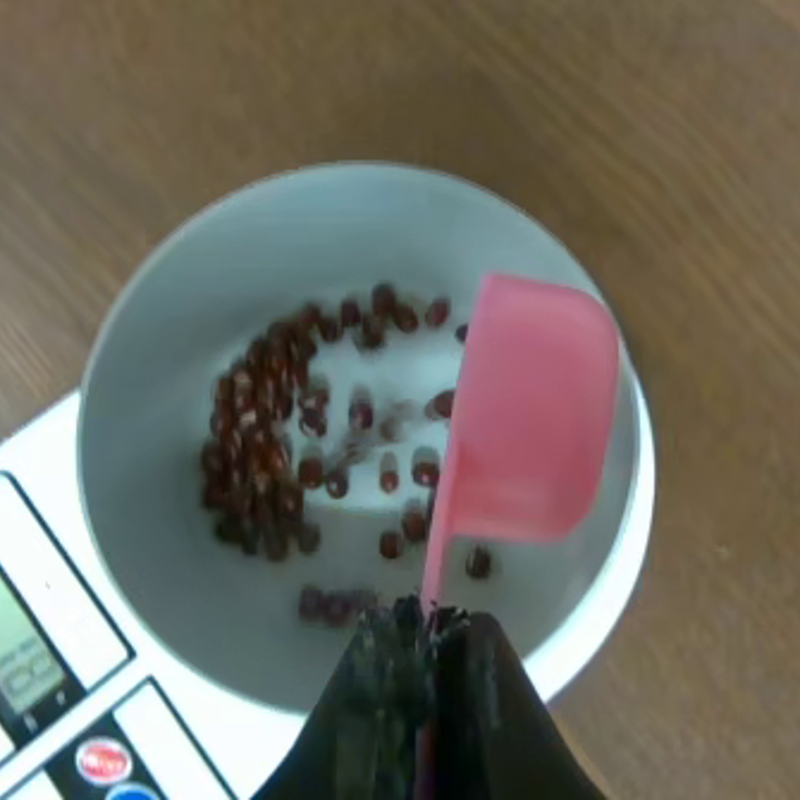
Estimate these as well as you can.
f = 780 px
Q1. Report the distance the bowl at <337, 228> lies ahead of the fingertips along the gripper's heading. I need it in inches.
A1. 4.7

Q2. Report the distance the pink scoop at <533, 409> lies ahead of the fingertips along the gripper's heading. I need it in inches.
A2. 1.2

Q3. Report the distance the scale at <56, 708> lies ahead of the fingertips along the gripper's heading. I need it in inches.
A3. 3.2

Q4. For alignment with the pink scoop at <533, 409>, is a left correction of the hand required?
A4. no

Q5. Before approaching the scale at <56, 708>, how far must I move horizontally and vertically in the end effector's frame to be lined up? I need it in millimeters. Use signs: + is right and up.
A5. [-107, -101]

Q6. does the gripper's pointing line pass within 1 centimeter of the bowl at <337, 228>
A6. no

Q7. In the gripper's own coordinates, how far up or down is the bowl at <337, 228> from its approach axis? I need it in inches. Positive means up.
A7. 0.9

